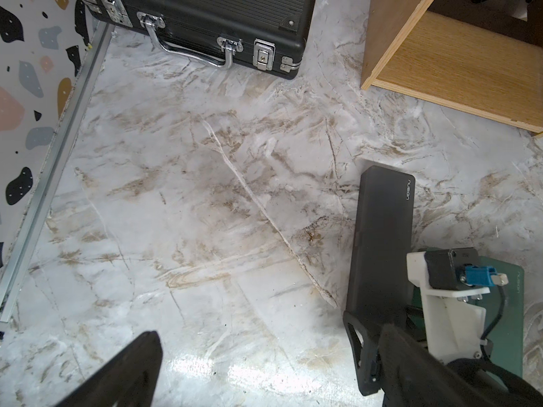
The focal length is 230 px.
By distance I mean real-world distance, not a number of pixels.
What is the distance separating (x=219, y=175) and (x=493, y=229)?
1.356 feet

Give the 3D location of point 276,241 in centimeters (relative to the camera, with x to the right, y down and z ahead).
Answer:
(0.6, 4.8, 30.2)

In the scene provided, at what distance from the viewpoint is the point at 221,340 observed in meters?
0.270

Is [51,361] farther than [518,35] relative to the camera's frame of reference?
No

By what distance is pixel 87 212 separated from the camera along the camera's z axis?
28.1cm

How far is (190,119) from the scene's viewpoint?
1.050 ft

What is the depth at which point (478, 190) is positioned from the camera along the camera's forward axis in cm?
35.4

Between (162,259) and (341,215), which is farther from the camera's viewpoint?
(341,215)

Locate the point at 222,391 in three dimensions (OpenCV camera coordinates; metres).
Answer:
(-0.057, 0.205, 0.259)

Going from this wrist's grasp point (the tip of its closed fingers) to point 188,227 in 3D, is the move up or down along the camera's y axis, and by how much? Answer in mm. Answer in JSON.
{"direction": "up", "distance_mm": 24}

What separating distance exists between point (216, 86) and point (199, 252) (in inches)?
8.72

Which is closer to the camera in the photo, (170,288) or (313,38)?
(170,288)

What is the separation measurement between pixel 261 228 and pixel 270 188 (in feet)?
0.174

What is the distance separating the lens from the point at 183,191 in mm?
300

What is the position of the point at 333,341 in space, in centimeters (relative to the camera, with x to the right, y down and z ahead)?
(7.8, 16.4, 28.5)

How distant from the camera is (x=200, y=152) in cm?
31.3

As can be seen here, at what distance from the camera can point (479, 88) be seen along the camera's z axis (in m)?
0.365

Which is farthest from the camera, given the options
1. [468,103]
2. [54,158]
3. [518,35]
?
[518,35]

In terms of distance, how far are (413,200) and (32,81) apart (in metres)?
0.510

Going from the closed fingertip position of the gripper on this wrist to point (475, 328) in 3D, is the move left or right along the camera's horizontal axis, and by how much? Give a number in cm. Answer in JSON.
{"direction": "right", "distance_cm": 17.1}

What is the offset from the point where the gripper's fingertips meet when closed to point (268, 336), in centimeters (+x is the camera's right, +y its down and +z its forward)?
(-0.4, 10.0, 18.4)

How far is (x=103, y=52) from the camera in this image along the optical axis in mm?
324

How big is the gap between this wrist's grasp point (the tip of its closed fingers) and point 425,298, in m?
0.173

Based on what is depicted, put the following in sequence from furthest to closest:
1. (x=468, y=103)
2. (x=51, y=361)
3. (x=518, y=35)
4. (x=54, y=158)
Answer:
(x=518, y=35) > (x=468, y=103) > (x=54, y=158) > (x=51, y=361)

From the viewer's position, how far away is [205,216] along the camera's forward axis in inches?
11.70

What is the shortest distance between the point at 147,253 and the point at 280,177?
192 millimetres

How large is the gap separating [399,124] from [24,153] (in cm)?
51.0
